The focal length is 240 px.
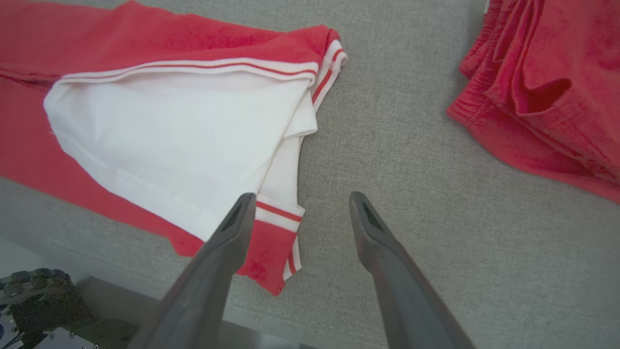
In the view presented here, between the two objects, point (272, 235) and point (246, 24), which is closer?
point (272, 235)

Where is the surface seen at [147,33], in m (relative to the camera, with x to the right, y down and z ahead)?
(-0.113, -0.098, 0.162)

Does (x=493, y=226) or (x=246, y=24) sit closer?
(x=493, y=226)

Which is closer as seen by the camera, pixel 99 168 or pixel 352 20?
pixel 99 168

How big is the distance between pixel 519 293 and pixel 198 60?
0.820ft

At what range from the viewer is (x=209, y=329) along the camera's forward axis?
2.42 inches

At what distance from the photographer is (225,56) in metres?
0.153

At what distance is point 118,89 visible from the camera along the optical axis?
0.141m

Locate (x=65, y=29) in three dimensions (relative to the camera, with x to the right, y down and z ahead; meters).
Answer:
(-0.194, -0.115, 0.177)

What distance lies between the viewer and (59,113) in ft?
0.428

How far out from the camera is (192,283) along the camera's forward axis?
0.063 meters

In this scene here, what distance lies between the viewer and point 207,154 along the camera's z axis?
143mm

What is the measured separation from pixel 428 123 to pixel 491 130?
36 millimetres

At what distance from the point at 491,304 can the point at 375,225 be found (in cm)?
12.0

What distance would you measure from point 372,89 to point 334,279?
5.12 inches

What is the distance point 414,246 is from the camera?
0.491 ft

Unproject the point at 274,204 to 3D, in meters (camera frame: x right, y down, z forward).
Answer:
(-0.021, 0.019, 0.146)

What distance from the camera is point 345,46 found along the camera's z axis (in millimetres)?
175

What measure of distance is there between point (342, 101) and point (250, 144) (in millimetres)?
70

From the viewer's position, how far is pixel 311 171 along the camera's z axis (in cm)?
15.6

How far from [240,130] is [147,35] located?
10.3cm
